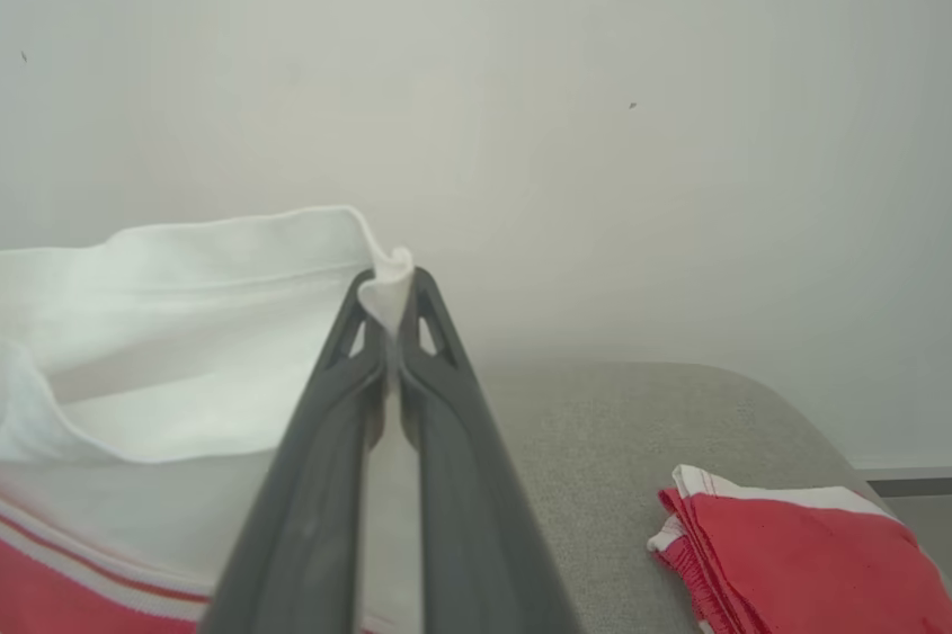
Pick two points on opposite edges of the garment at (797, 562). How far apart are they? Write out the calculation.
Real size ≈ 15.6 cm
Opposite edges: (648, 541), (942, 584)
Size in pixels = √((942 − 648)² + (584 − 541)²) = 297 px
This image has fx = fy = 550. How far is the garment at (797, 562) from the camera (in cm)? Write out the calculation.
Depth = focal length × real size / size in pixels = 550 × 15.6 / 297 = 28.9 cm
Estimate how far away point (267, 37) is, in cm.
49.9
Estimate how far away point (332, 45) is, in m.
0.503
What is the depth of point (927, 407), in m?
0.688
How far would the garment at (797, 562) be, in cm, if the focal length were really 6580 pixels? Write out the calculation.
Depth = focal length × real size / size in pixels = 6580 × 15.6 / 297 = 345.6 cm
